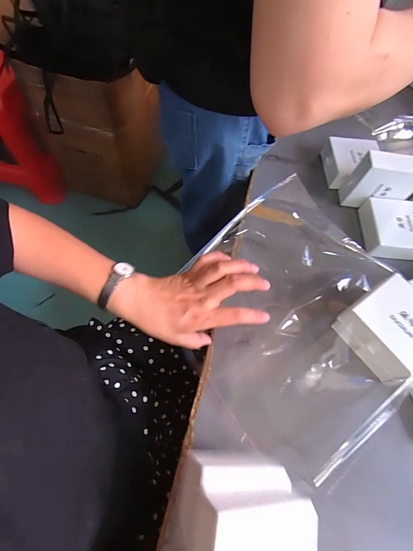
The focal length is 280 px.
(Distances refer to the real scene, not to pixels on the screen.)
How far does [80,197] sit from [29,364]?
1.339 metres

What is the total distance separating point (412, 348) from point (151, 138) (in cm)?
103.7

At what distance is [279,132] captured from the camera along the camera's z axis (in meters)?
0.229

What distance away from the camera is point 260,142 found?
1.558ft

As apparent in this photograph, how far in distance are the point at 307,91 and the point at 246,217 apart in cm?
27.0

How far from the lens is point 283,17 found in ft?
0.593

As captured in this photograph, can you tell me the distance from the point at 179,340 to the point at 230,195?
0.359m

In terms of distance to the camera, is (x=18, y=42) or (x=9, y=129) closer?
(x=18, y=42)

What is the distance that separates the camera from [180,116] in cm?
45.3

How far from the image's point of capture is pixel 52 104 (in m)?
0.910

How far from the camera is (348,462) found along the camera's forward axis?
37.8cm

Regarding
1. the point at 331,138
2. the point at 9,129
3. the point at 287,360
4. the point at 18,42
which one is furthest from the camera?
the point at 9,129

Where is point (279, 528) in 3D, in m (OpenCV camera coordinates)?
(0.056, 0.196, 0.230)

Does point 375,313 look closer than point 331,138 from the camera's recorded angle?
Yes

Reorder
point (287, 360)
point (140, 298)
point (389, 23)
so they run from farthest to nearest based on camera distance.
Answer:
1. point (287, 360)
2. point (140, 298)
3. point (389, 23)

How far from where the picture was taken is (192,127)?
44.3cm

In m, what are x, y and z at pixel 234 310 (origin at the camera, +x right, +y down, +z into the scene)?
(0.030, 0.037, 0.308)

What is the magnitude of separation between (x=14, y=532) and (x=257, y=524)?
16.4 cm

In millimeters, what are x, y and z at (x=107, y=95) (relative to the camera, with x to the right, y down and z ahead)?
(-317, -576, 864)

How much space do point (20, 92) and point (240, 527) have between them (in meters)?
1.237

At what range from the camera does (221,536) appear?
20.6cm

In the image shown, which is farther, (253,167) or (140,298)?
(253,167)

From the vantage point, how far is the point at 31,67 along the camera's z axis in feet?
2.734
